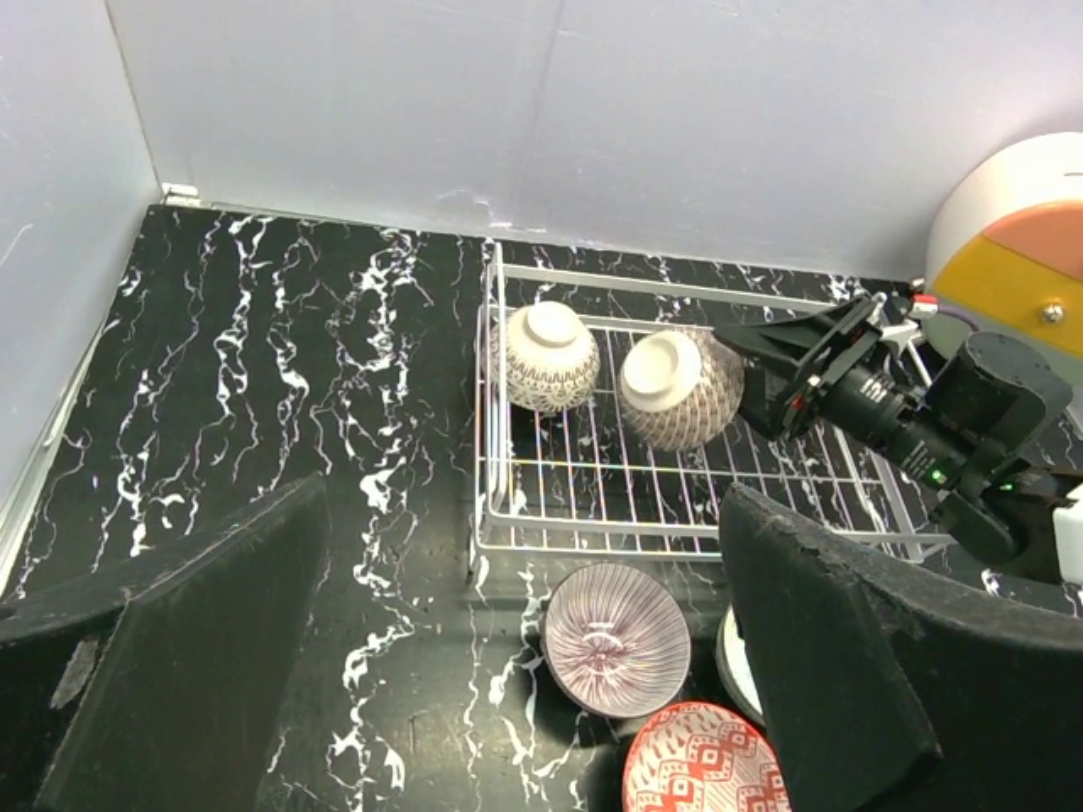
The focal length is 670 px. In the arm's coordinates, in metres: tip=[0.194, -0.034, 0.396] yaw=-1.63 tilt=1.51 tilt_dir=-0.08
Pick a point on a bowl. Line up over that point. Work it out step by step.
Bowl: pixel (615, 630)
Where the gripper would land: (404, 765)
Gap right in the picture ≈ 0.153 m
Gap up in the picture ≈ 0.100 m
Picture right, in the arm's axes = (cos(yaw), sin(yaw)) = (cos(-1.63), sin(-1.63)) = (-0.059, -0.998)
Picture up, in the arm's axes = (-sin(yaw), cos(yaw)) = (0.998, -0.059)
Move = gap right × picture right + gap up × picture up = 0.153 × (-0.059, -0.998) + 0.100 × (0.998, -0.059) = (0.091, -0.159) m
New position = tip + move = (0.194, -0.034) + (0.091, -0.159) = (0.285, -0.193) m
Distance to move = √(0.091² + (-0.159)²) = 0.183 m
Lined up already (within 0.02 m)? 0.183 ≥ 0.02, so no
